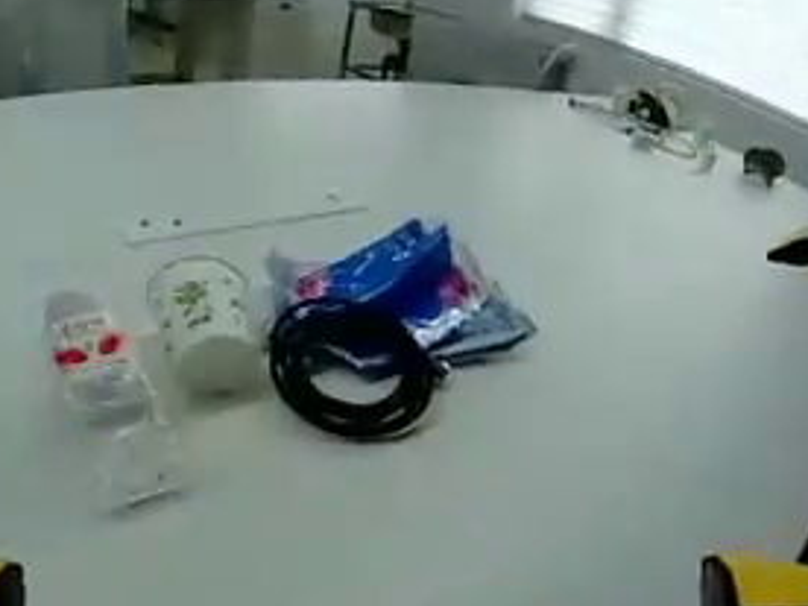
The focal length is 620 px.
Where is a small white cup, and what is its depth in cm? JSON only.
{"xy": [200, 291], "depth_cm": 40.2}
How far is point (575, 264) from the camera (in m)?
0.691
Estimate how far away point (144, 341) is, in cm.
44.1
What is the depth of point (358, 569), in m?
0.305
